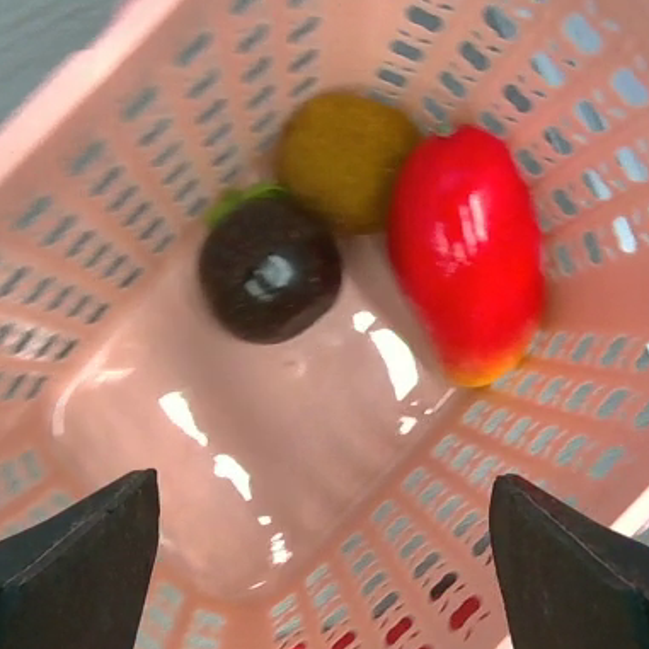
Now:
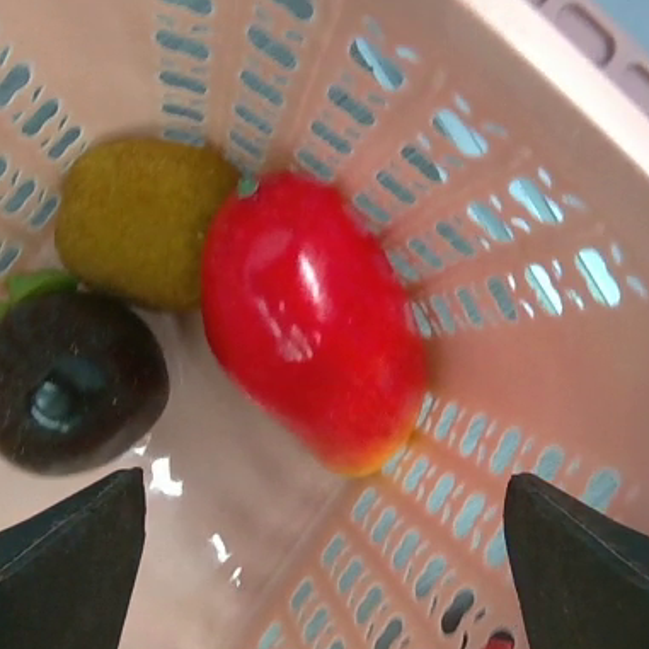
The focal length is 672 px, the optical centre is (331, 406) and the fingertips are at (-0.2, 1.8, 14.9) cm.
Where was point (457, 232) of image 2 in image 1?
[600, 177]
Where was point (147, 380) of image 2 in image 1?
[326, 278]
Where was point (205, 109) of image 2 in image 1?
[412, 76]
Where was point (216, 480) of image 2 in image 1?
[359, 374]
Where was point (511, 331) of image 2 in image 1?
[628, 261]
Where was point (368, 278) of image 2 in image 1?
[517, 216]
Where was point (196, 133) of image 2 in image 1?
[393, 97]
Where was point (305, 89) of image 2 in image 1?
[512, 56]
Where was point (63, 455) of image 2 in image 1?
[261, 321]
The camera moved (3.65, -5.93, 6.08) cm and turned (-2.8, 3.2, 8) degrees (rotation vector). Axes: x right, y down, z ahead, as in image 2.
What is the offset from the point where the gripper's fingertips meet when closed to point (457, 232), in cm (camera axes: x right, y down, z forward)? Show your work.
Same point in image 1: (600, 177)
Lens distortion: small
Without the rotation = (600, 177) rotated by (2.8, -3.2, -8) degrees = (526, 112)
Parallax in y = 112 - 232 = -120 px
Pixels from centre = 112 - 406 = -294 px
Depth = (focal length · move down - pixels from centre · move ahead) / parallax = (672 · (-5.93) - (-294) · 6.08) / (-120) = (-3984.96 - (-1787.52)) / (-120) = -2197.44 / (-120) = 18.3 cm
Right of the camera = (x - centre x) · depth / focal length = (457 - 331) · 18.3 / 672 = 3.4 cm
Down from the camera = (y - centre y) · depth / focal length = (232 - 406) · 18.3 / 672 = -4.7 cm
Offset = (right, down, depth) - fingertips = (3.4, -4.7, 18.3) - (-0.2, 1.8, 14.9) = (3.6, -6.5, 3.4) cm
Is that point where the fingertips would close? no
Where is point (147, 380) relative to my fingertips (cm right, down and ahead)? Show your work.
Same point in image 1: (326, 278)
Lens distortion: small
Without the rotation = (326, 278) rotated by (2.8, -3.2, -8) degrees = (268, 248)
Parallax in y = 248 - 380 = -132 px
Pixels from centre = 248 - 406 = -158 px
Depth = (focal length · move down - pixels from centre · move ahead) / parallax = (672 · (-5.93) - (-158) · 6.08) / (-132) = (-3984.96 - (-960.64)) / (-132) = -3024.32 / (-132) = 22.9 cm
Right of the camera = (x - centre x) · depth / focal length = (147 - 331) · 22.9 / 672 = -6.3 cm
Down from the camera = (y - centre y) · depth / focal length = (380 - 406) · 22.9 / 672 = -0.9 cm
Offset = (right, down, depth) - fingertips = (-6.3, -0.9, 22.9) - (-0.2, 1.8, 14.9) = (-6.1, -2.7, 8.0) cm
Is that point where the fingertips would close? no
